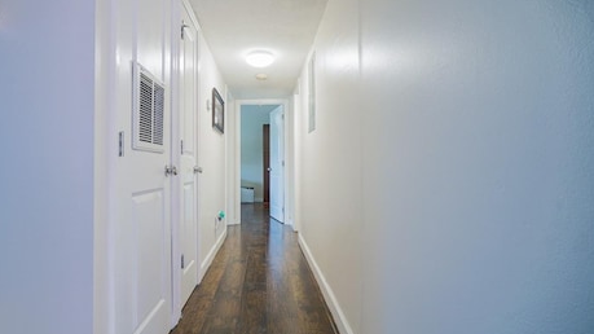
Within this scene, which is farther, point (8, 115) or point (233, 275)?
point (233, 275)

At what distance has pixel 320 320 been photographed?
1.93 meters

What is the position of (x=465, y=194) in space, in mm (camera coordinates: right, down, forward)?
(360, 60, 753)

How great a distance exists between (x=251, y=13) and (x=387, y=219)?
196cm

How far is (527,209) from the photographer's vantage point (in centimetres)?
59

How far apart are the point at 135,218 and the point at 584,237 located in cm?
130

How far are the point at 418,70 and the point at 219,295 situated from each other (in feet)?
6.41

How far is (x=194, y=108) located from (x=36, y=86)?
1518 mm

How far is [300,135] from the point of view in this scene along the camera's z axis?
399 centimetres

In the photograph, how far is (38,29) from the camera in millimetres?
917

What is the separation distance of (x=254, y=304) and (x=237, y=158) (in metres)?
3.12

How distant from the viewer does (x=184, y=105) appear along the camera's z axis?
82.7 inches

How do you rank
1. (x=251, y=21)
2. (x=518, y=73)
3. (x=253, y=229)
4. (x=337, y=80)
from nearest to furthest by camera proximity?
(x=518, y=73), (x=337, y=80), (x=251, y=21), (x=253, y=229)

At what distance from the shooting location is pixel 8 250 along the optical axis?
2.98 feet

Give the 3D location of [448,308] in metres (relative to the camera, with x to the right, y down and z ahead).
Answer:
(0.35, 0.33, 0.81)

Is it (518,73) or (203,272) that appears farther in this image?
(203,272)

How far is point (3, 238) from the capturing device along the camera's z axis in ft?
2.98

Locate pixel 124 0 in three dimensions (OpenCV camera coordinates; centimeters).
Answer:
(-66, -63, 112)

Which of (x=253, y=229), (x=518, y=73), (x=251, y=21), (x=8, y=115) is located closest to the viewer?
(x=518, y=73)

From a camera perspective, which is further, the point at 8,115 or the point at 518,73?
the point at 8,115

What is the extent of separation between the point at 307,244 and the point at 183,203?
1.70m

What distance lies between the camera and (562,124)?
1.73 feet

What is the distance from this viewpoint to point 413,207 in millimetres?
986
